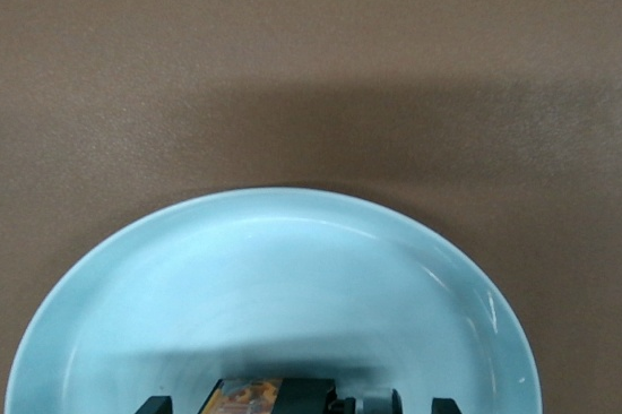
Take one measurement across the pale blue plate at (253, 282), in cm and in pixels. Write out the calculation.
Real size ≈ 17.0 cm
Edge pixels: (17, 355), (532, 355)
Apparent size = 532 − 17 = 515 px
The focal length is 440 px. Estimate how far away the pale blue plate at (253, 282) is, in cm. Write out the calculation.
Distance = focal length × real size / apparent size = 440 × 17.0 / 515 = 14.5 cm
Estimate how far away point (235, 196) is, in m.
0.132
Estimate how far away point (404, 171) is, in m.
0.150
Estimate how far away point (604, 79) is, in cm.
14.6
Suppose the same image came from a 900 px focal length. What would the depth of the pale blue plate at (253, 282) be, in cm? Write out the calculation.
Distance = focal length × real size / apparent size = 900 × 17.0 / 515 = 29.7 cm
